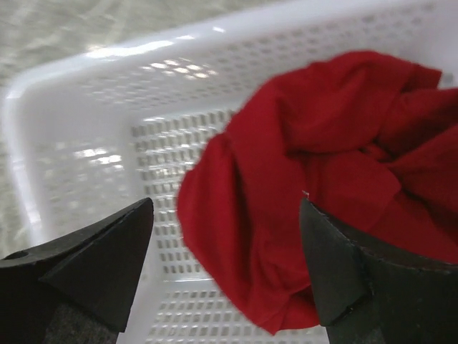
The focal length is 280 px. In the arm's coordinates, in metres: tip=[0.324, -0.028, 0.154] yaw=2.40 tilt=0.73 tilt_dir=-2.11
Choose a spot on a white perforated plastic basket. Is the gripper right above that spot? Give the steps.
White perforated plastic basket: pixel (107, 127)
Going straight down, the gripper lands at: (244, 180)
Gap right in the image ≈ -0.140 m
Gap up in the image ≈ 0.040 m
Image right, in the arm's axes = (cos(yaw), sin(yaw)) = (cos(2.40), sin(2.40)) = (-0.737, 0.675)
Image up, in the arm's axes = (-sin(yaw), cos(yaw)) = (-0.675, -0.737)
Move = gap right × image right + gap up × image up = -0.140 × (-0.737, 0.675) + 0.040 × (-0.675, -0.737) = (0.076, -0.124) m
Goal = tip + move = (0.324, -0.028) + (0.076, -0.124) = (0.400, -0.152) m
Distance to move = √(0.076² + (-0.124)²) = 0.145 m
Lined up (within 0.02 m)? 0.145 ≥ 0.02, so no
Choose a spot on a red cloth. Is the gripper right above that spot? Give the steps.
Red cloth: pixel (355, 130)
Going straight down, the gripper lands at: (244, 180)
Gap right in the image ≈ 0.076 m
Gap up in the image ≈ 0.037 m
Image right, in the arm's axes = (cos(yaw), sin(yaw)) = (cos(2.40), sin(2.40)) = (-0.737, 0.675)
Image up, in the arm's axes = (-sin(yaw), cos(yaw)) = (-0.675, -0.737)
Move = gap right × image right + gap up × image up = 0.076 × (-0.737, 0.675) + 0.037 × (-0.675, -0.737) = (-0.081, 0.024) m
Goal = tip + move = (0.324, -0.028) + (-0.081, 0.024) = (0.243, -0.004) m
Distance to move = √((-0.081)² + 0.024²) = 0.084 m
Lined up (within 0.02 m)? 0.084 ≥ 0.02, so no
